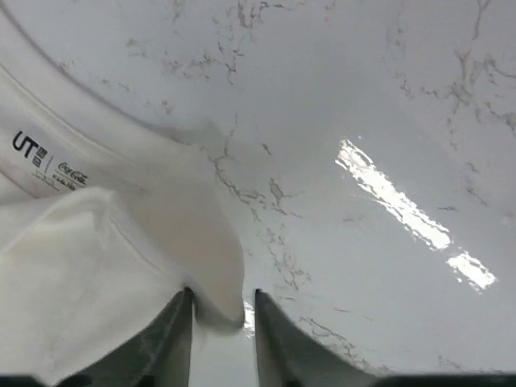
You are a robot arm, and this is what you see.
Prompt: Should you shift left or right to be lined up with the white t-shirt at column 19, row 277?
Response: left

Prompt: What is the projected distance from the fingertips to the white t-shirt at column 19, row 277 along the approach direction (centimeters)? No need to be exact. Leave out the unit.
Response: 6

